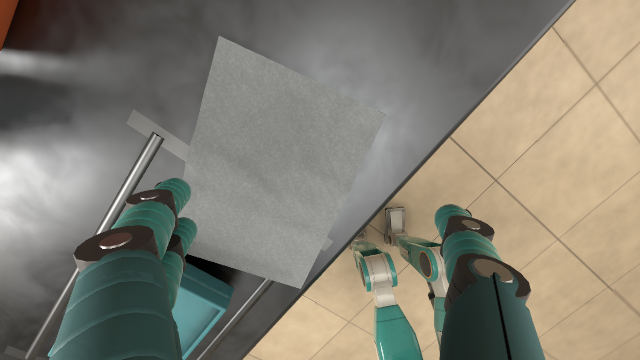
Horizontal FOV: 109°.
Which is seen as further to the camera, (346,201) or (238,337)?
(238,337)

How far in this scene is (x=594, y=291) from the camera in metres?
1.37

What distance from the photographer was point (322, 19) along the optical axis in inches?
7.63

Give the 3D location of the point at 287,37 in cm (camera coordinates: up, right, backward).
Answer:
(12.2, -2.8, -19.7)

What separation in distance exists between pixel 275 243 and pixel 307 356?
5.095 ft

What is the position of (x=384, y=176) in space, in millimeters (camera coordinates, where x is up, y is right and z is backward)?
(4, 68, -241)

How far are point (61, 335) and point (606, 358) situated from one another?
2798 mm

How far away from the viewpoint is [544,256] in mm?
1267

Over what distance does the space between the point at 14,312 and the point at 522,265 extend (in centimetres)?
183.1

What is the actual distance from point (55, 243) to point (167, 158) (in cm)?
16.4

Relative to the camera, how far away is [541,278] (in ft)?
4.32

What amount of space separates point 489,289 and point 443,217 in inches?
2.23

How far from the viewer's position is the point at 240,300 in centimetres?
28.3

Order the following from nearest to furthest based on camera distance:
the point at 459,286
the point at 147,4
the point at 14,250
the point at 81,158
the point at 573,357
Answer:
1. the point at 459,286
2. the point at 147,4
3. the point at 81,158
4. the point at 14,250
5. the point at 573,357

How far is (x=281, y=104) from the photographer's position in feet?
0.69

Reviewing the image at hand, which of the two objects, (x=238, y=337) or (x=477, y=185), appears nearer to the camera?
(x=238, y=337)

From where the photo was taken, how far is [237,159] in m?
0.22

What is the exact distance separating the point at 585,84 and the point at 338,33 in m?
1.40

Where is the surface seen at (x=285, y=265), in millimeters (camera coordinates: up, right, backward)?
(-99, -40, -266)

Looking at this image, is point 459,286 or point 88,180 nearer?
point 459,286

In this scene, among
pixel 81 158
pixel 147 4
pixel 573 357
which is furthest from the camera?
pixel 573 357

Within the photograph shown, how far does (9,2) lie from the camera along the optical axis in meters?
0.17

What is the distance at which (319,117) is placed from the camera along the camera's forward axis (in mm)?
215
